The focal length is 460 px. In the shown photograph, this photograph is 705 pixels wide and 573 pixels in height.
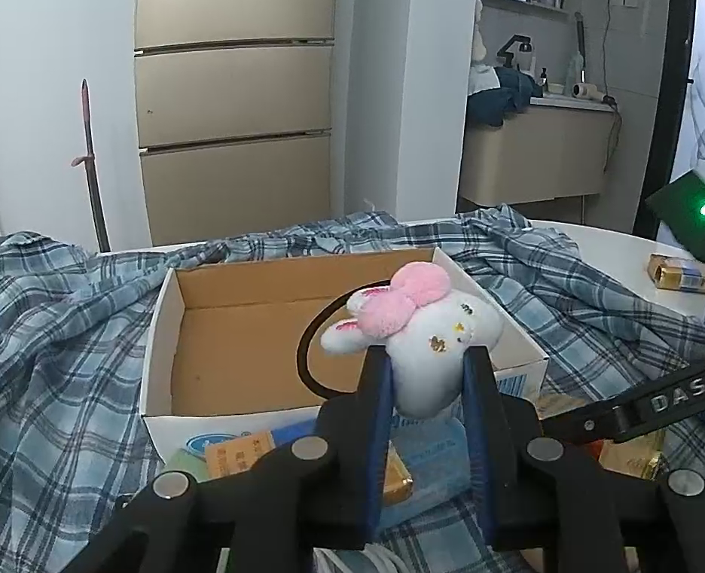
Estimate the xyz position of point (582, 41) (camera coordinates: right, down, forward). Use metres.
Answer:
(1.126, -1.230, 1.875)

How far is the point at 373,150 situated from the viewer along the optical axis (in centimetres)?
156.6

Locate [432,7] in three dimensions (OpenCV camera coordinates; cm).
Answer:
(21.8, -84.0, 120.3)

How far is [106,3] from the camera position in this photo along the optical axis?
1183mm

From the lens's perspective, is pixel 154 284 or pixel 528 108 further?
pixel 528 108

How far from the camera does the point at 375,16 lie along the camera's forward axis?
4.560 ft

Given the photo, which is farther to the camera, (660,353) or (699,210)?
(660,353)

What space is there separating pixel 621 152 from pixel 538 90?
716 millimetres

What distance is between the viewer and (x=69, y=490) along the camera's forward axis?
0.214 meters

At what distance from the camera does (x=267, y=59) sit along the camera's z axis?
1.054 meters

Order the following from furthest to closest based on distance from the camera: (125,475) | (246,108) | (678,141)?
(678,141)
(246,108)
(125,475)

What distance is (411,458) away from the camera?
8.77 inches

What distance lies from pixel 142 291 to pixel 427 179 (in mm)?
1228

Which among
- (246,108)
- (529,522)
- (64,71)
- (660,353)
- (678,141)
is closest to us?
(529,522)

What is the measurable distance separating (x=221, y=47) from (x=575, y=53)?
1.715 m

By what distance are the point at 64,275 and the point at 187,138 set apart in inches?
29.90

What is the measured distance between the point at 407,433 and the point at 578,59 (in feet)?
7.238

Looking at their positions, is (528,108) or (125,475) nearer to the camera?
(125,475)

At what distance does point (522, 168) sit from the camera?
5.170ft

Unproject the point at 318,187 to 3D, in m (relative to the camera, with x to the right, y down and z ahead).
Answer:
(-0.099, -0.272, 1.270)

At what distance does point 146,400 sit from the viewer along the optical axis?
22.7 centimetres

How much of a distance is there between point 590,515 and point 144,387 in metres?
0.233

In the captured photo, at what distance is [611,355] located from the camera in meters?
0.319
